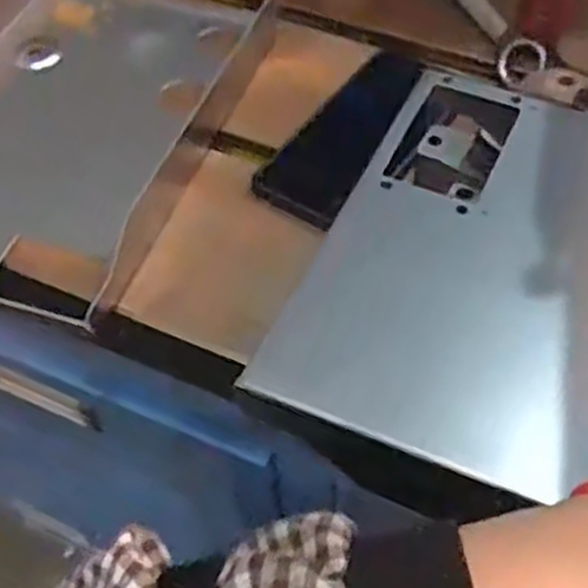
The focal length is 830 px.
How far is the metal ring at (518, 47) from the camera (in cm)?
60.3
